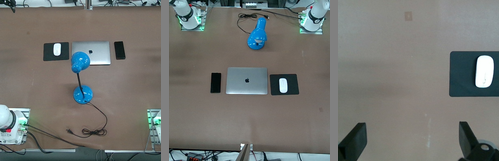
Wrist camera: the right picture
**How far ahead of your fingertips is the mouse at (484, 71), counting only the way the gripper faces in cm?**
38.0

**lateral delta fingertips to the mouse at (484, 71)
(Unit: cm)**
22.2 right

